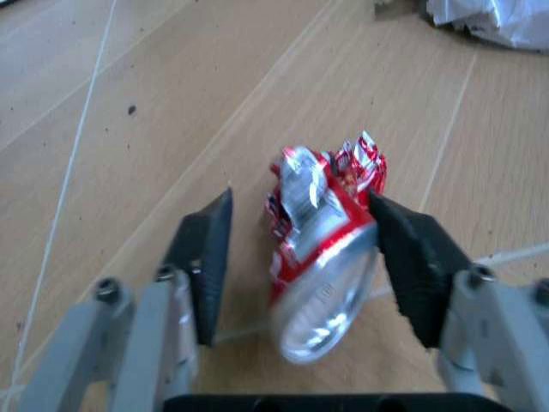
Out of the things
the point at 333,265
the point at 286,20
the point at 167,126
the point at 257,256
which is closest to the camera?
the point at 333,265

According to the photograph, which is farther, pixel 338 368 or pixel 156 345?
pixel 338 368

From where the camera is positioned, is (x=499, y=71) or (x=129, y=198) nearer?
(x=129, y=198)

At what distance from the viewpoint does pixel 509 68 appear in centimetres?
25.1

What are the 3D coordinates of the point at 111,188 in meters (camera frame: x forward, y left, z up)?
(0.213, 0.123, 0.012)

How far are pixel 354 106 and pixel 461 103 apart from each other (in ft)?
0.297

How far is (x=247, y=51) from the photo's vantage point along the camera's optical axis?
282 millimetres

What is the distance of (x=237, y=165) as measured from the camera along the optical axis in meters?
0.216

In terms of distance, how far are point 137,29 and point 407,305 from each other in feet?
1.127

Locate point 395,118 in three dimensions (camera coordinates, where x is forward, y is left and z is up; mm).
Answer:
(230, -104, 56)

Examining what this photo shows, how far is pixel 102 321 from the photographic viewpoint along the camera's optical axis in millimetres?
78

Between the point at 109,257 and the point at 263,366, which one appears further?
the point at 109,257

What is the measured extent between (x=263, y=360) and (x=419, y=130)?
17.9 cm

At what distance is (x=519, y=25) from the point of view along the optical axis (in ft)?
0.732

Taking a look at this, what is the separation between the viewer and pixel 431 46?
0.270 meters

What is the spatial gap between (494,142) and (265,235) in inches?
7.38

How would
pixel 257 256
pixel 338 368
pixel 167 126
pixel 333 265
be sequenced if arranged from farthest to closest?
pixel 167 126, pixel 257 256, pixel 338 368, pixel 333 265

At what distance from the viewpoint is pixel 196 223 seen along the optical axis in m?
0.106

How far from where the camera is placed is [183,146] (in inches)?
8.97

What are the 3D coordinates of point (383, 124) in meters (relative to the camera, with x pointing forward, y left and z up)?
(0.227, -0.093, 0.052)

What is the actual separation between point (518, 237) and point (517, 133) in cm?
7.8

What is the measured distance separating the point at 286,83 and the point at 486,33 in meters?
0.182

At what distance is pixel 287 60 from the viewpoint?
0.271m
